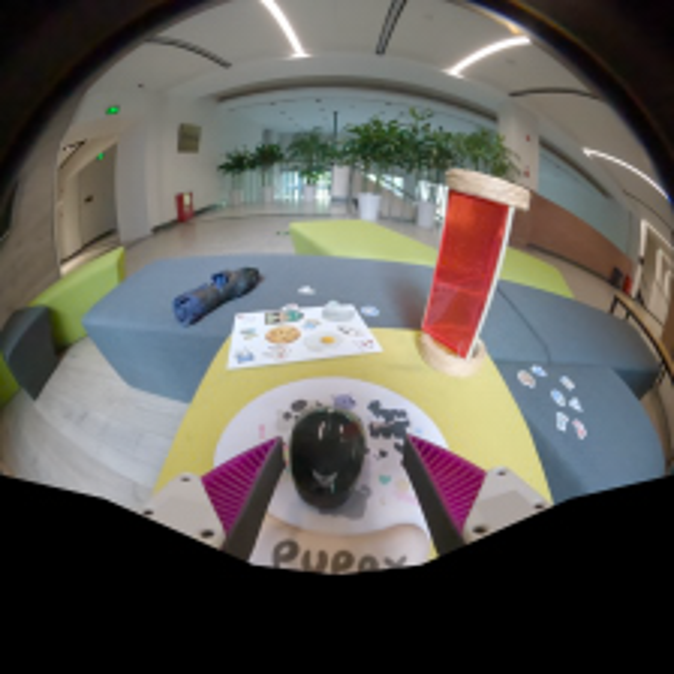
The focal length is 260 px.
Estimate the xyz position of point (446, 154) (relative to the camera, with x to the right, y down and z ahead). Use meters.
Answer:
(1.639, -2.717, 2.977)

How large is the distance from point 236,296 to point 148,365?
1.157ft

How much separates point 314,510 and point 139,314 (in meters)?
0.63

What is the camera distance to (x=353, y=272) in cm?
73.5

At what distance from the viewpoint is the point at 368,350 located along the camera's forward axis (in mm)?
365

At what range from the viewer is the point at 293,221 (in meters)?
3.58

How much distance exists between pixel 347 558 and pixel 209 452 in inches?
6.50

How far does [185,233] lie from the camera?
10.808 ft

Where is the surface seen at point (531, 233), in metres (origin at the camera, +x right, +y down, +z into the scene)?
(3.785, -2.015, 3.774)

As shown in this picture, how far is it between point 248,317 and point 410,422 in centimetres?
31.0

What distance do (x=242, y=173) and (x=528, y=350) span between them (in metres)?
6.58

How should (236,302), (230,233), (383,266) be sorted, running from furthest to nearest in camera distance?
1. (230,233)
2. (383,266)
3. (236,302)

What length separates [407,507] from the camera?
184 mm

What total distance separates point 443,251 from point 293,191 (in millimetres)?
6109

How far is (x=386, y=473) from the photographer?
0.699 ft

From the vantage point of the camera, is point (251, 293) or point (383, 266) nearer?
point (251, 293)

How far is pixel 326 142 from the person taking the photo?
4674 millimetres

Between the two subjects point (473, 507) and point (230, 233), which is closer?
point (473, 507)

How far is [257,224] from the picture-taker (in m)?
3.44

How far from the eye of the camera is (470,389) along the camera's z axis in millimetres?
310

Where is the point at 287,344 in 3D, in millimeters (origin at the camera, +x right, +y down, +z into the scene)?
(-71, 12, 369)

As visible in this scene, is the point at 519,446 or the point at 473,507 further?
the point at 519,446

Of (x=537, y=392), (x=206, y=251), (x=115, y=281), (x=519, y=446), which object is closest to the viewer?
(x=519, y=446)
